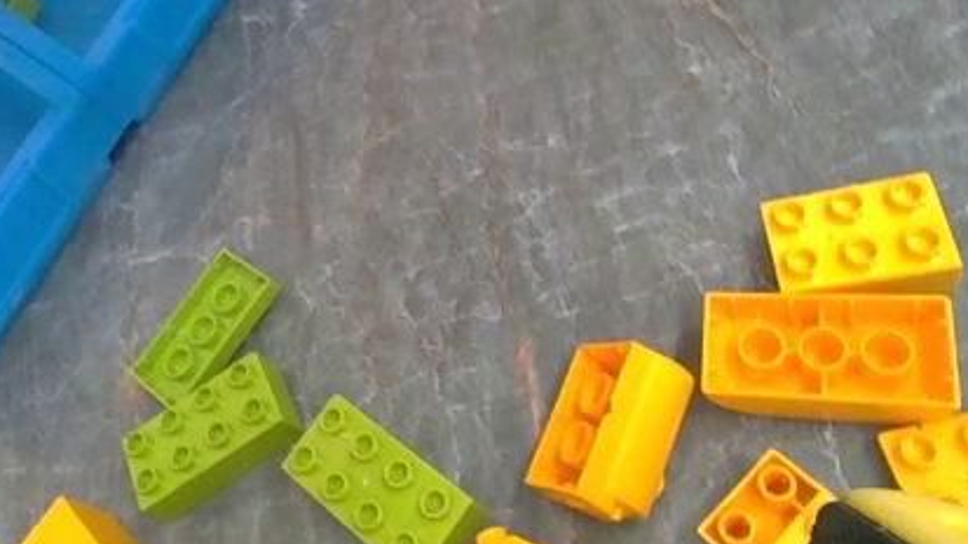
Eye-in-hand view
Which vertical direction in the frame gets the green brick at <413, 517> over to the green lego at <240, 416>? up
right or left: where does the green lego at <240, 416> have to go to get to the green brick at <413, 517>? right
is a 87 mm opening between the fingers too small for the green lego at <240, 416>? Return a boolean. False
